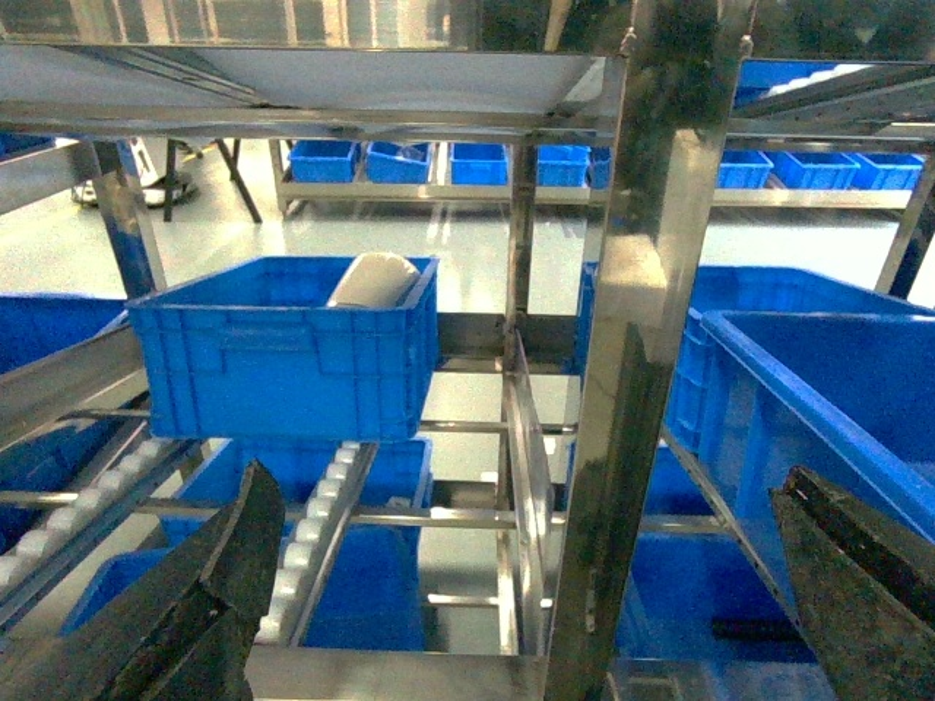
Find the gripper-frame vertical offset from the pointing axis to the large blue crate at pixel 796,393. down: 6.4 inches
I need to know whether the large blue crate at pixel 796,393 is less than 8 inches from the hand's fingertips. nope
